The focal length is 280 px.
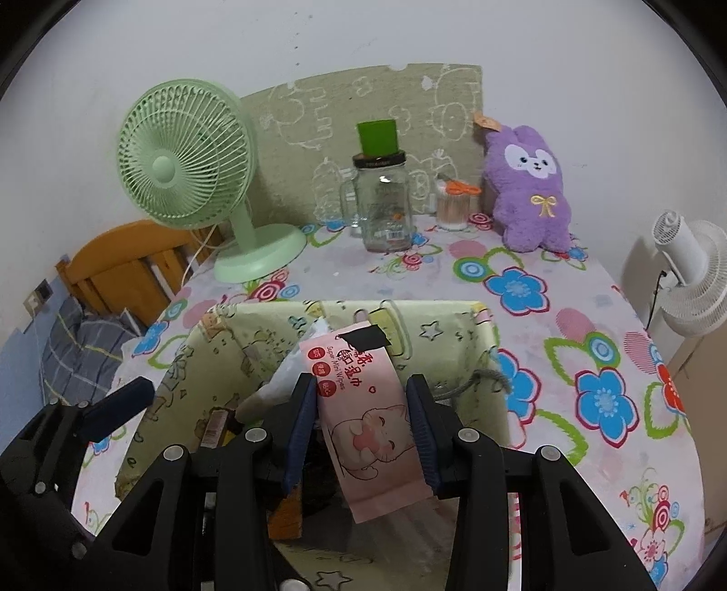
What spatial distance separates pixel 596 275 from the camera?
0.296 m

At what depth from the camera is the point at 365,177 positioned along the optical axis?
1.108 ft

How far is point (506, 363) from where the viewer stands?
0.230 metres

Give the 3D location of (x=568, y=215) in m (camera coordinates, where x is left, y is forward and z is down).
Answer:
(-0.320, 0.325, -0.148)

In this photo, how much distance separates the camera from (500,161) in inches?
13.45

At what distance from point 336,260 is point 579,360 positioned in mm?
343

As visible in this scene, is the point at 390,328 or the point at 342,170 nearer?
the point at 390,328

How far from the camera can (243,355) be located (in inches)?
8.37

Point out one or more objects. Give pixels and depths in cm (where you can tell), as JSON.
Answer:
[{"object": "glass jar", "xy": [384, 212]}, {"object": "pink wipes pack", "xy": [364, 409], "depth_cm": 11.6}, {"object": "yellow fabric basket", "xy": [459, 328], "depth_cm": 15.9}]

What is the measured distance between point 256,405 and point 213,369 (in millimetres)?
51

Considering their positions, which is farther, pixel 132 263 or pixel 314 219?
pixel 132 263

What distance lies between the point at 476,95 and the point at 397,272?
0.343 metres

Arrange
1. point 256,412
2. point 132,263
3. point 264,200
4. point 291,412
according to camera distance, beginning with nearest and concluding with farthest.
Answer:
point 291,412, point 256,412, point 264,200, point 132,263

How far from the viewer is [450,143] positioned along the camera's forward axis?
0.403m

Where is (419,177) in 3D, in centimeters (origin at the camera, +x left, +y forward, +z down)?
(-10.4, 45.5, -24.0)

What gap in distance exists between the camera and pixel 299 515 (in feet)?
0.406

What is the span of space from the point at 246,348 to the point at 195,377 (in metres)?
0.052

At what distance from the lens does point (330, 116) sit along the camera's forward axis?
0.392 m
